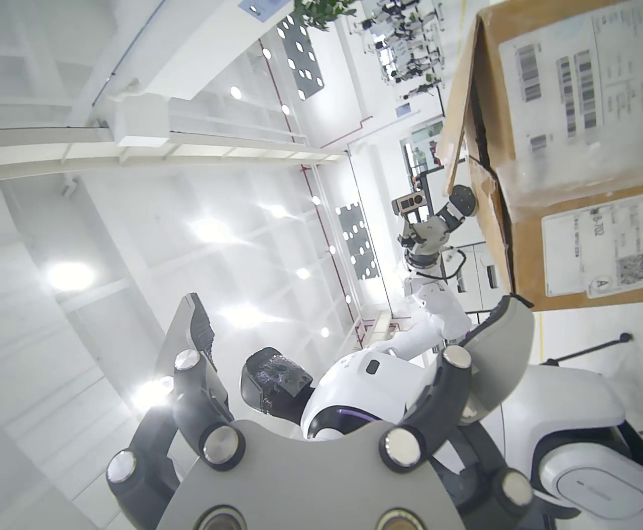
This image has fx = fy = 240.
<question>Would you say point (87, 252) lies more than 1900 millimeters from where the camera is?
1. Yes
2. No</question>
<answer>1</answer>
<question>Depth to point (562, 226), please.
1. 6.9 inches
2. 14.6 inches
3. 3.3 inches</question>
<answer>1</answer>
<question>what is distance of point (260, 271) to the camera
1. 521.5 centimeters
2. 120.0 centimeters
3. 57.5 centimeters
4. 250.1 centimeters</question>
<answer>1</answer>
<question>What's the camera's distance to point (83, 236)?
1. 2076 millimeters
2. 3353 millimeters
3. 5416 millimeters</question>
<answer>2</answer>
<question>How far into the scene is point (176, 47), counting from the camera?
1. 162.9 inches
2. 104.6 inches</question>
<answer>2</answer>
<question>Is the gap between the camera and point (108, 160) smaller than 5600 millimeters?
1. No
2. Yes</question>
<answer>2</answer>
